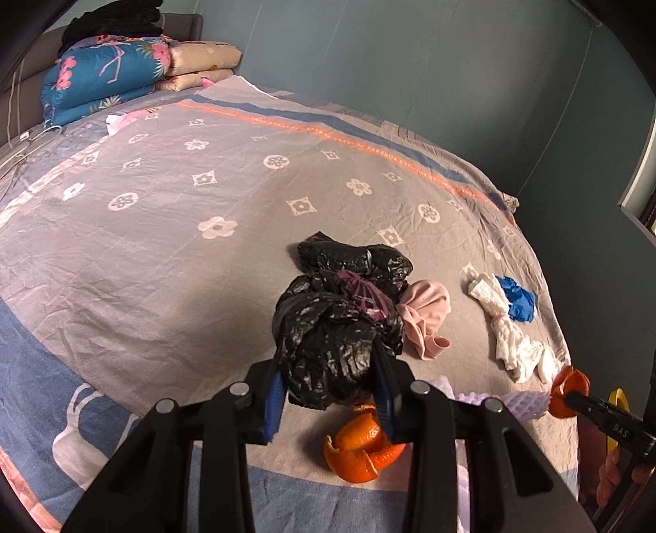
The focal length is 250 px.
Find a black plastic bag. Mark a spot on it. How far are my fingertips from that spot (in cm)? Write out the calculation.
Where the fingertips would meet: pixel (327, 344), depth: about 13.1 cm
Black plastic bag: pixel (381, 265), depth: about 26.0 cm
Ahead = object depth - fingertip depth = 26.0 - 13.1 = 12.9 cm
Right of the fingertips: about 5.6 cm
Down from the fingertips: about -4.9 cm
Straight-line distance = sqrt(ahead^2 + right^2 + down^2) = sqrt(12.9^2 + 5.6^2 + (-4.9)^2) = 14.9 cm
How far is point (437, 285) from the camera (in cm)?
24.3
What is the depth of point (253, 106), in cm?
58.7
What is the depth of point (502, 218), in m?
0.51
